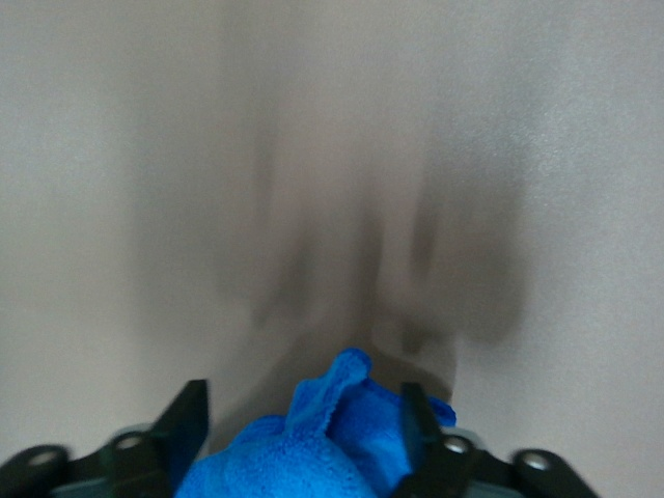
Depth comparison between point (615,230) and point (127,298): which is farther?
point (127,298)
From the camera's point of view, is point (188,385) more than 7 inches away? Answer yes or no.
no
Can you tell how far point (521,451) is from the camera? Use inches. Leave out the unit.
4.2
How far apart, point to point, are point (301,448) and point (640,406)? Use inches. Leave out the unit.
5.5
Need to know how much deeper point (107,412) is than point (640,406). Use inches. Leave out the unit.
3.3
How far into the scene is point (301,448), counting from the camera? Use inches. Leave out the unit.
5.2
